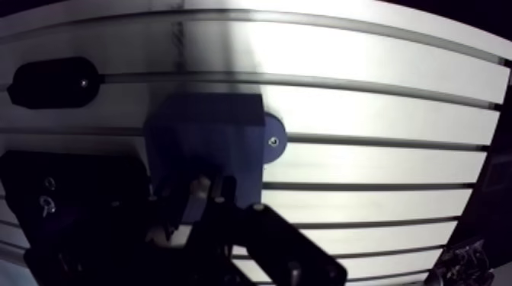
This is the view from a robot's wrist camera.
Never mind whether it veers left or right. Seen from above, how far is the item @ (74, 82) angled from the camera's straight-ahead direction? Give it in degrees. 85°
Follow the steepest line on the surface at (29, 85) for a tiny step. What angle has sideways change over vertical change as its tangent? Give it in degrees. 81°
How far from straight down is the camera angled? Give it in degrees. 26°
